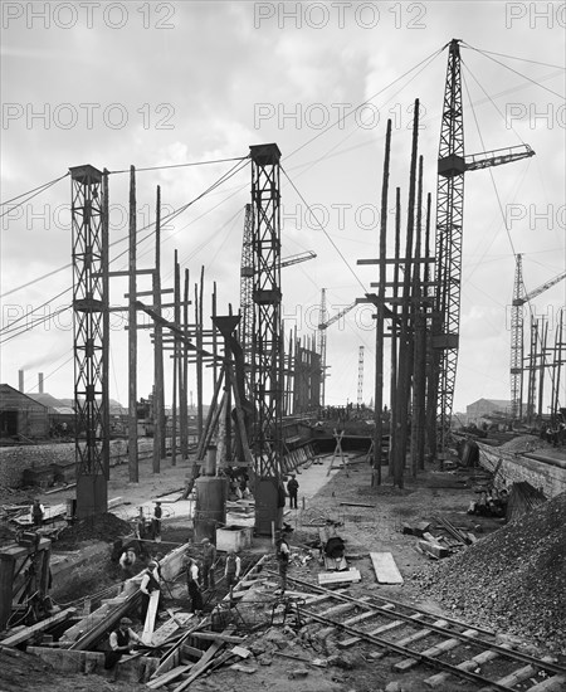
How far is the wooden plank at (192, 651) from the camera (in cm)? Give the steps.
Edges: (182, 648), (202, 655)
Actual size: about 37.3 cm
Size in pixels = sqrt((202 - 182)^2 + (655 - 648)^2) = 21 px
Focal length: about 560 px
Depth = focal length * actual size / size in pixels = 560 * 37.3 / 21 = 994.7 cm
